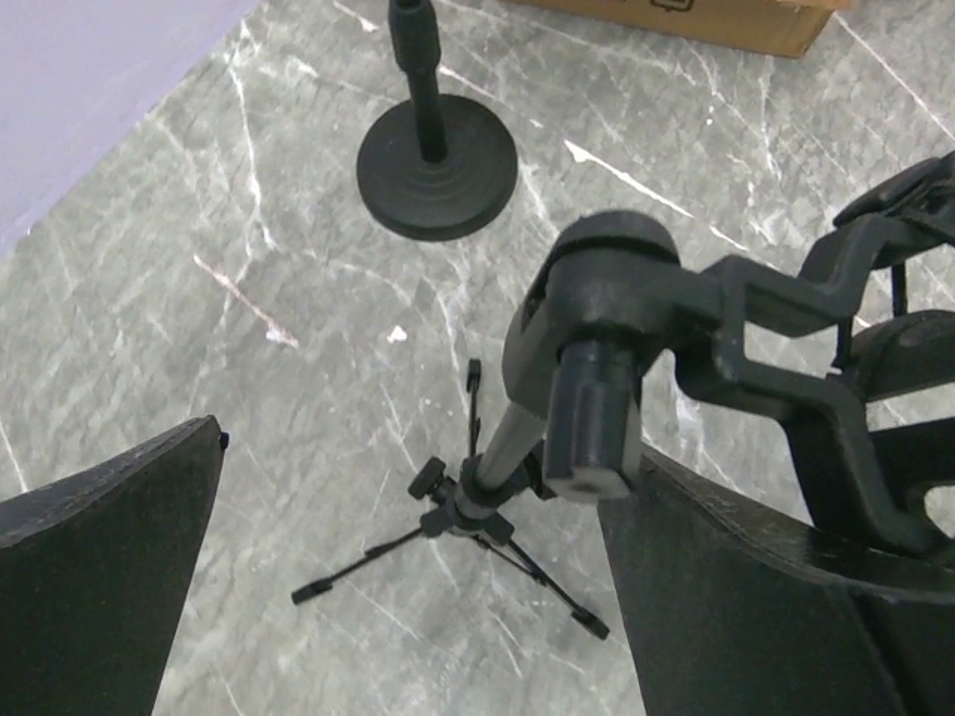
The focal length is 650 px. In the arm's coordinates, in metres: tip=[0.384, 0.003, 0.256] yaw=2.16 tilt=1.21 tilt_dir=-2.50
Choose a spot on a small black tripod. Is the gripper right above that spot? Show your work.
Small black tripod: at (426, 488)
Where the gripper would land: (475, 520)
Error right in the picture ≈ -0.027 m
Error up in the picture ≈ 0.017 m
Picture right, in the arm's axes = (cos(yaw), sin(yaw)) = (cos(2.16), sin(2.16)) = (-0.556, 0.831)
Picture up, in the arm's axes = (-sin(yaw), cos(yaw)) = (-0.831, -0.556)
Move = error right * picture right + error up * picture up = -0.027 * (-0.556, 0.831) + 0.017 * (-0.831, -0.556) = (0.001, -0.032) m
Target = tip + move = (0.384, 0.003) + (0.001, -0.032) = (0.385, -0.029) m
Length of the move = sqrt(0.001^2 + (-0.032)^2) = 0.032 m
Lined up (within 0.02 m)? 0.032 >= 0.02, so no
